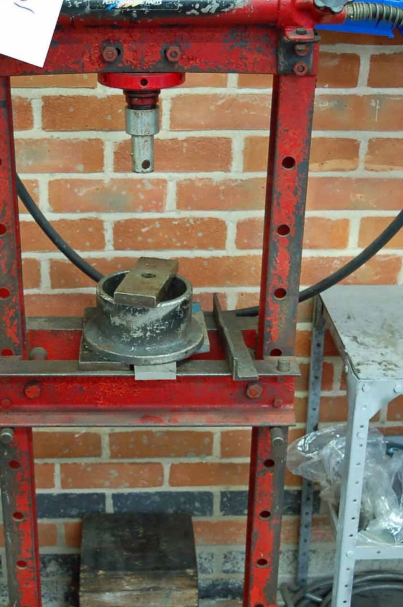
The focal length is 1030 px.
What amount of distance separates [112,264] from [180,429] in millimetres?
407

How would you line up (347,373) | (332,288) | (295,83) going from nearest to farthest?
(295,83) < (347,373) < (332,288)

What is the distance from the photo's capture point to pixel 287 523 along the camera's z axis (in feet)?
7.78

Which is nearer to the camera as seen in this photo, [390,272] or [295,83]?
[295,83]

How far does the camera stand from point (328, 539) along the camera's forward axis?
7.88 ft

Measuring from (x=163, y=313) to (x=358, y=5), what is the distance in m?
0.53

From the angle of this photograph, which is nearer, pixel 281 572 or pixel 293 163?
pixel 293 163

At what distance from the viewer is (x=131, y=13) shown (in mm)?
1415

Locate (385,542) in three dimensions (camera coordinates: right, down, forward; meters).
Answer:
(0.35, 0.46, 1.94)

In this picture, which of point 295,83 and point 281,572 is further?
point 281,572

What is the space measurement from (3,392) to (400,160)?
3.15 ft

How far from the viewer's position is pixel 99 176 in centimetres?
204

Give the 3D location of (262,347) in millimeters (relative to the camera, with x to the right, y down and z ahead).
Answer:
(99, 71, 1677)

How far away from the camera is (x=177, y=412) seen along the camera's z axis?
1.65 metres

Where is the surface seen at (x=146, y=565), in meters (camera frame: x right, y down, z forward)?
(-0.11, 0.55, 2.11)

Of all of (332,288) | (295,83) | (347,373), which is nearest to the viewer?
(295,83)

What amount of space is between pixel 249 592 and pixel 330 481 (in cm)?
39

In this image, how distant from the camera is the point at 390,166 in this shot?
2.10 metres

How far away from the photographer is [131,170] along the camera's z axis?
2.02 meters

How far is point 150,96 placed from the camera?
1.52 m

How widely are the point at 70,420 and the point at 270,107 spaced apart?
766mm

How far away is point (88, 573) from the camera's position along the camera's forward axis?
6.86 feet

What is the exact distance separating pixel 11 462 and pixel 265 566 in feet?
1.62
